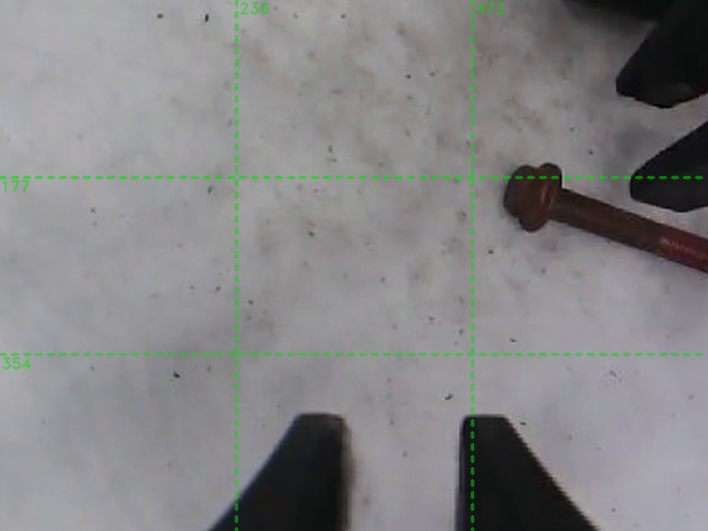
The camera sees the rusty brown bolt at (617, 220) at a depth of 25.4 centimeters.
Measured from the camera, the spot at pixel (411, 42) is 25.8 centimeters away.
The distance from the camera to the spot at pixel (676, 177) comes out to 21.7 centimeters.
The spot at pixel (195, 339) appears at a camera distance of 23.1 centimeters.
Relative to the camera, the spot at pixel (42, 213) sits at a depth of 22.8 centimeters.
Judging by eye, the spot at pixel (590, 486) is 24.9 centimeters from the camera.
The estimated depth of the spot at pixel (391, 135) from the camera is 25.2 centimeters.
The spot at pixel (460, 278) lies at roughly 25.0 centimeters from the camera.
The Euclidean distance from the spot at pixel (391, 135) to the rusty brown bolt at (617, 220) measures 6.9 centimeters.
